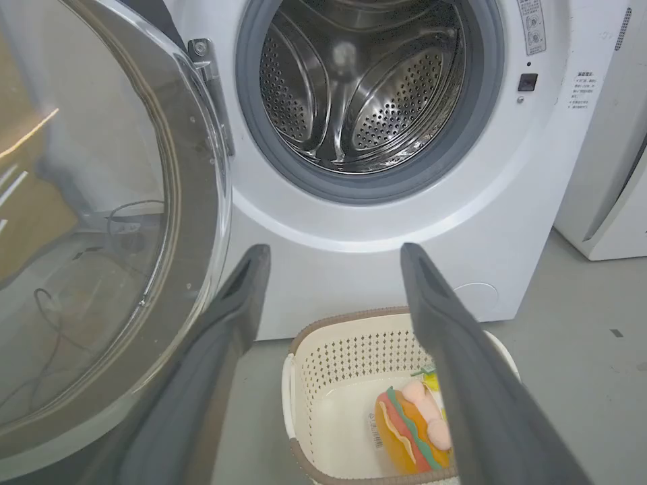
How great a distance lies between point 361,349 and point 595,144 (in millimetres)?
738

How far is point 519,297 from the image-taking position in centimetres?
61.1

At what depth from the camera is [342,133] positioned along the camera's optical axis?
80.8 cm

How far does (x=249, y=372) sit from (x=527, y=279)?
1.803 feet

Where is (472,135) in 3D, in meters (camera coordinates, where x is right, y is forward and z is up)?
(0.208, 0.444, 0.150)

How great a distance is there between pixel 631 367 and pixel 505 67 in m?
0.60

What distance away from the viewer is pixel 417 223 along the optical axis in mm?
522

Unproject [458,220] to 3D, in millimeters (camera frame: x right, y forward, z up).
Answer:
(213, 507, 34)

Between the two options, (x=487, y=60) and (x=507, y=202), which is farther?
(x=507, y=202)

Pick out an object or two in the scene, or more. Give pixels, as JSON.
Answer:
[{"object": "door", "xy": [48, 223]}]

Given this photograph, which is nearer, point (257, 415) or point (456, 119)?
point (456, 119)

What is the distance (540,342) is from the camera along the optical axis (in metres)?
0.63

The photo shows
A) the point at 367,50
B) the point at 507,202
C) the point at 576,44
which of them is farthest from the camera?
the point at 367,50

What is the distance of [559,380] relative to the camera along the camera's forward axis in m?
0.56

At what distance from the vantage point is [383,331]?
21.68 inches

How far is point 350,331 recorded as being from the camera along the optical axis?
0.54 meters

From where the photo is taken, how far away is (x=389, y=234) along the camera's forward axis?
53.3cm

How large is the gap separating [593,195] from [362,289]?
2.143 ft
